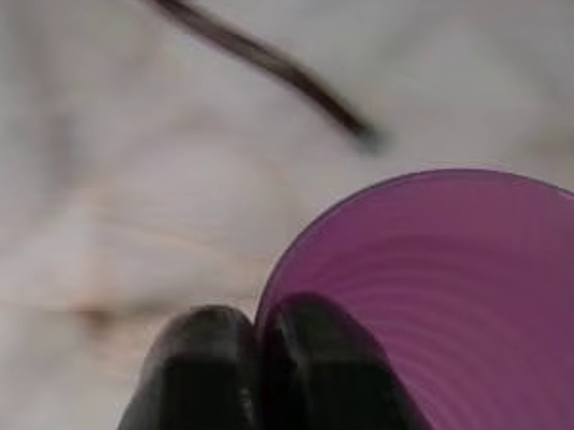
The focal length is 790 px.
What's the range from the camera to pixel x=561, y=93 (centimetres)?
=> Roughly 85.3 cm from the viewpoint.
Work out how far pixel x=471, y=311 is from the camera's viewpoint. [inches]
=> About 5.3 in.
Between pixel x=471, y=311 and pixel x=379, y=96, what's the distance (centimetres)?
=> About 73.1 cm apart.
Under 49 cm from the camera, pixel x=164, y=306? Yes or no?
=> no
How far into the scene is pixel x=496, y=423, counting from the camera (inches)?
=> Estimated at 5.3 in.
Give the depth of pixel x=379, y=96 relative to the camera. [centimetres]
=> Roughly 84.9 cm from the viewpoint.
